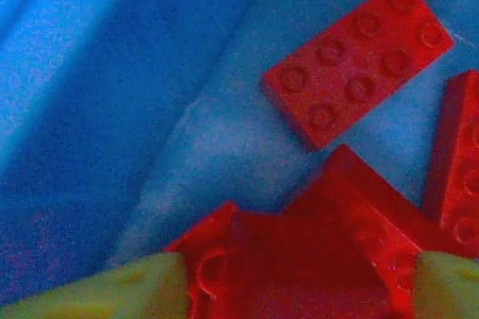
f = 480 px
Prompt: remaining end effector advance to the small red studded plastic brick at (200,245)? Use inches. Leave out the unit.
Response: 1.7

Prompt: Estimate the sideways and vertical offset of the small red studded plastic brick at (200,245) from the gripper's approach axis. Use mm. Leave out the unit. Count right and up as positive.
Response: [-29, -33]

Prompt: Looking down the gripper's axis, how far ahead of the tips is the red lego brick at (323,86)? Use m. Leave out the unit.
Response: 0.078

